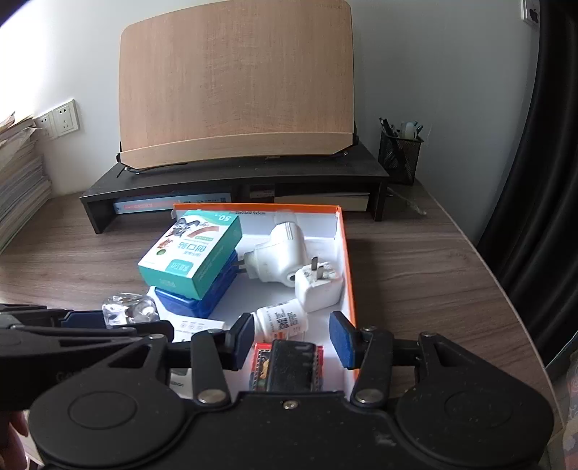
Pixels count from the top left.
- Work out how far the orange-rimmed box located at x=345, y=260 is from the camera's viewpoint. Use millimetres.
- The depth is 259 millimetres.
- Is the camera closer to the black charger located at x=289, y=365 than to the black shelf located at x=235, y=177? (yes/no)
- yes
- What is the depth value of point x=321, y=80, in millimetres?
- I'd estimate 345 millimetres.
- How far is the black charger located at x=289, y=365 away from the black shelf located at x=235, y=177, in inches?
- About 10.2 inches.
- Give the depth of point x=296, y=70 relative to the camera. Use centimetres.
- Approximately 33.8 centimetres.
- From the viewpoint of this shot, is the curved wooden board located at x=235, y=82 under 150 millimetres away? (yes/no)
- no
